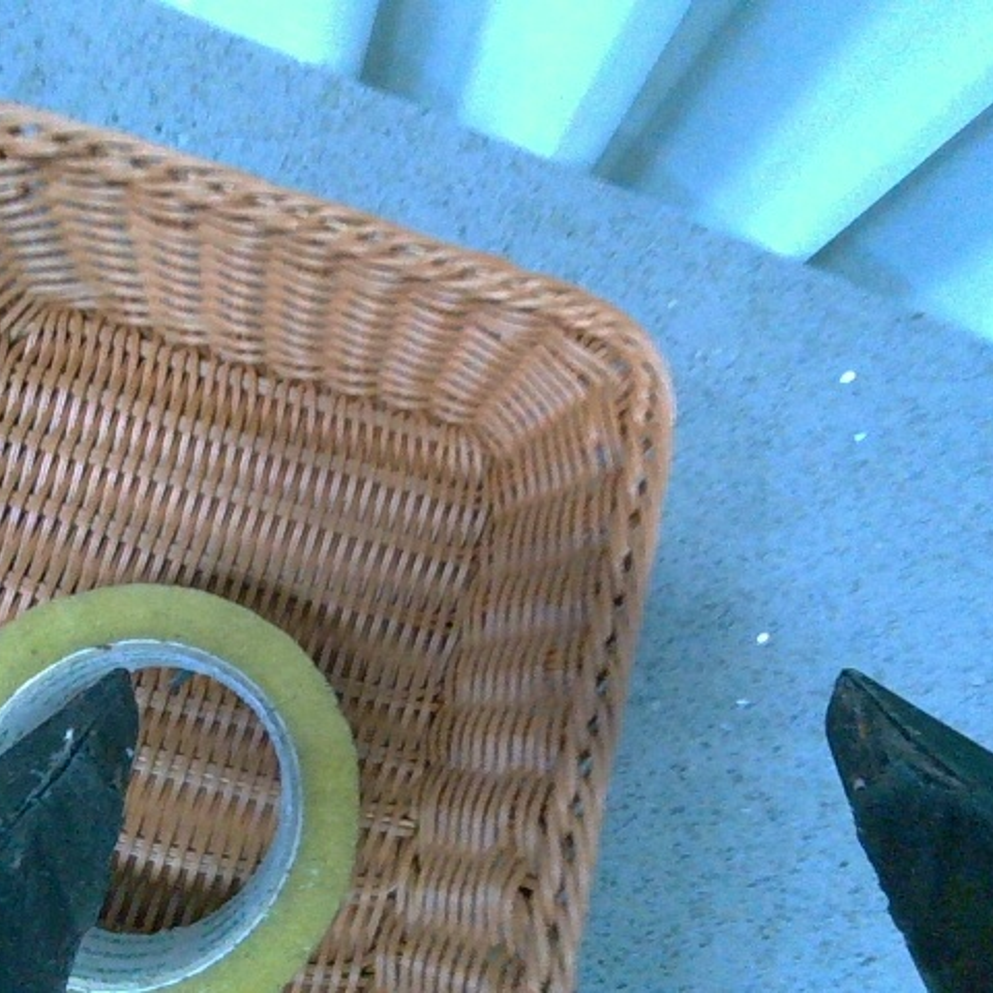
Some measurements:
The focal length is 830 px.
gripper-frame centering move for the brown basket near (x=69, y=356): Left 12.0 cm / down 2.6 cm
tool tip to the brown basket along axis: 19.1 cm
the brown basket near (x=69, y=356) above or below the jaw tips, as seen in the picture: Above
